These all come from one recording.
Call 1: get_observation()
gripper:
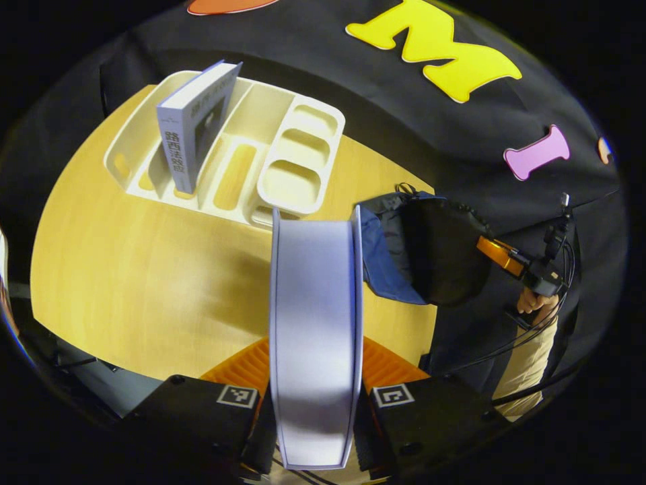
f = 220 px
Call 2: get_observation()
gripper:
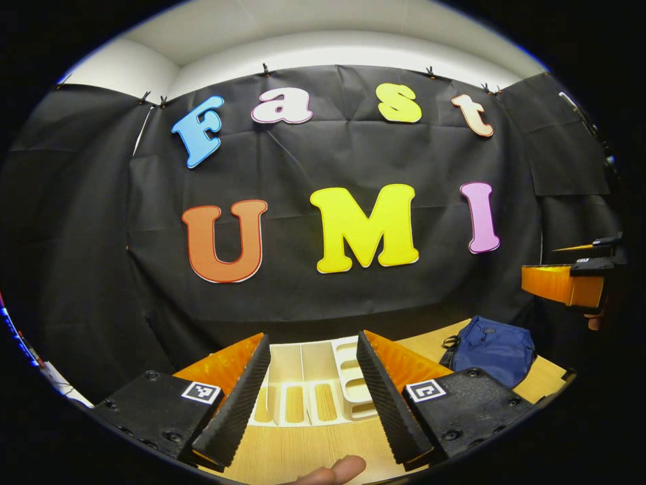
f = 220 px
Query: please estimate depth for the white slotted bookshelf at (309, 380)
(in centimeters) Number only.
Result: 47.6
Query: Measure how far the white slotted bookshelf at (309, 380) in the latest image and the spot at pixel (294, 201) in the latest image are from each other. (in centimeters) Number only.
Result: 59.3
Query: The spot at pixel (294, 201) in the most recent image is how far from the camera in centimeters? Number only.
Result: 61.5
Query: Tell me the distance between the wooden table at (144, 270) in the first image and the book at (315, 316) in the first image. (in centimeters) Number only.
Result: 35.7
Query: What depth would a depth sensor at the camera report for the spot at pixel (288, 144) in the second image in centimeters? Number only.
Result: 60.8
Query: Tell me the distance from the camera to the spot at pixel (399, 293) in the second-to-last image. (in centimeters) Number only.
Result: 51.7
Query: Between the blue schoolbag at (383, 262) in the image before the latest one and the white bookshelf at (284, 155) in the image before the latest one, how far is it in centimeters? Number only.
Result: 36.5
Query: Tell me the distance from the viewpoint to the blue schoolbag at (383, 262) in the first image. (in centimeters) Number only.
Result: 51.2
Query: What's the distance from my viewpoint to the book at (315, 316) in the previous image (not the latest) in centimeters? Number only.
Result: 9.1
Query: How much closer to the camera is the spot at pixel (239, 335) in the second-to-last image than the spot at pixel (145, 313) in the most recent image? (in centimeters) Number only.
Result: 20.1
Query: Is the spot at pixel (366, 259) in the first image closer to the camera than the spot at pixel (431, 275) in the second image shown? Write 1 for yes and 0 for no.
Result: 1
